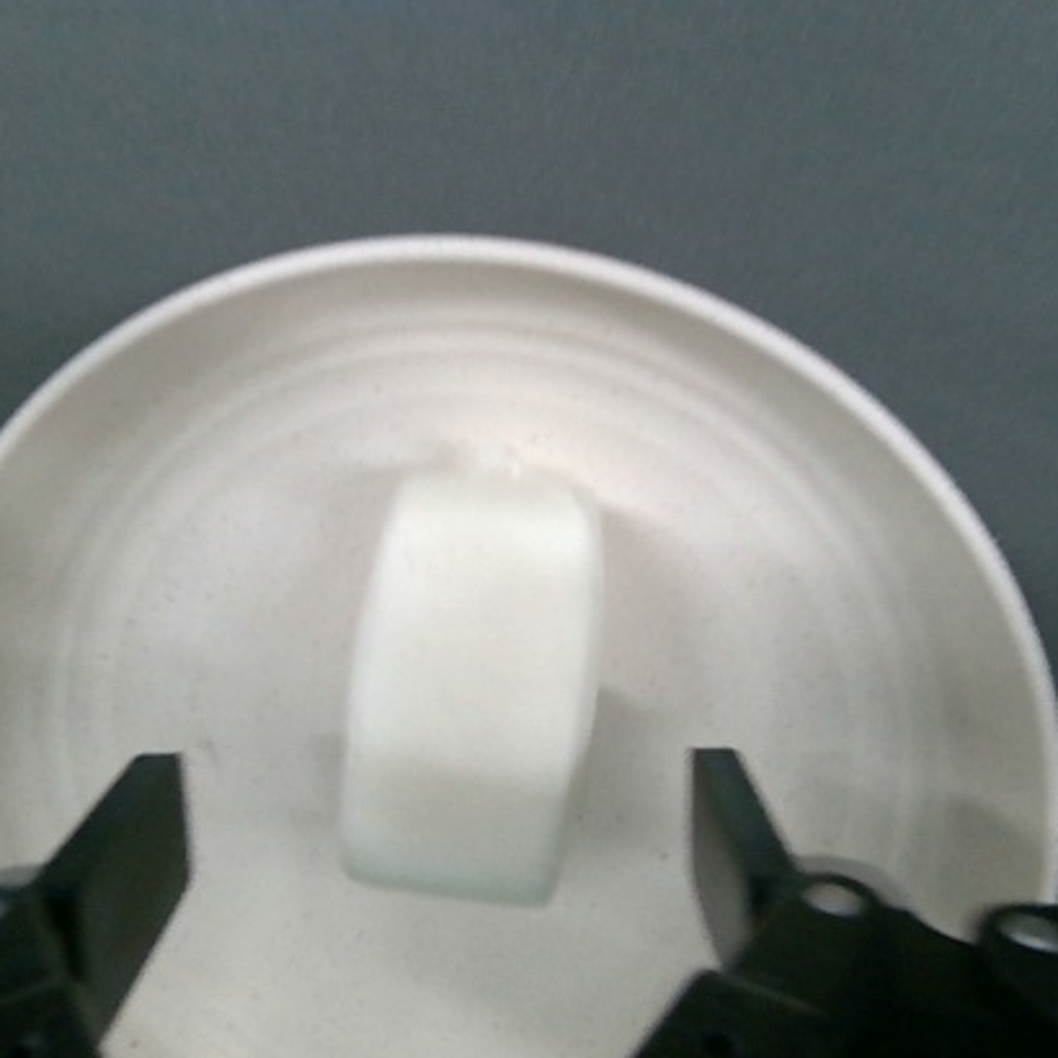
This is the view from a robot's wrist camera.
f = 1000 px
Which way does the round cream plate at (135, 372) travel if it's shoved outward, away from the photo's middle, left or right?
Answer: left
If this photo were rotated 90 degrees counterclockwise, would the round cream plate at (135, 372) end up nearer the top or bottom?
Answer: bottom
